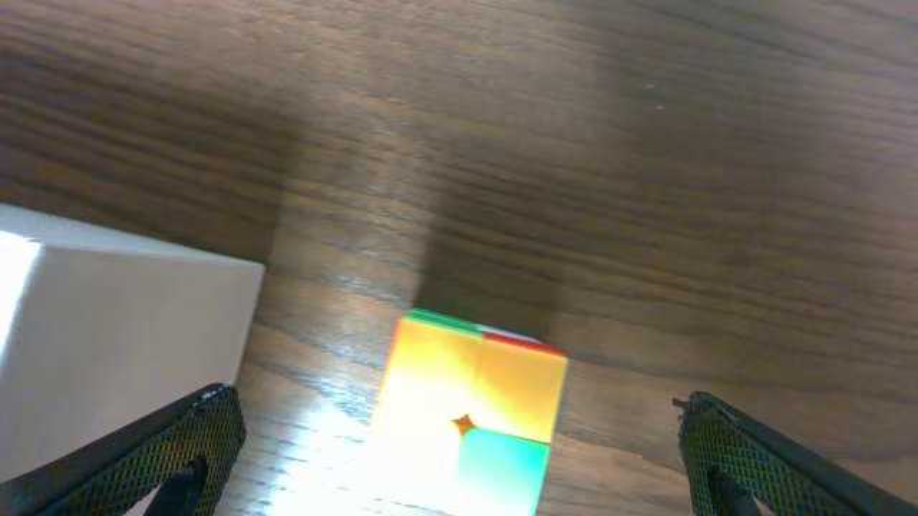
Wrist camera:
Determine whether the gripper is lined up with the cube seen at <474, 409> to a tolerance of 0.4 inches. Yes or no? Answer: no
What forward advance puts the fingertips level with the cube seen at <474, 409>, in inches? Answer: 1.1
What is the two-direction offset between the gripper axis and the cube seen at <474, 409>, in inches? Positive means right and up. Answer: [0.2, -0.8]
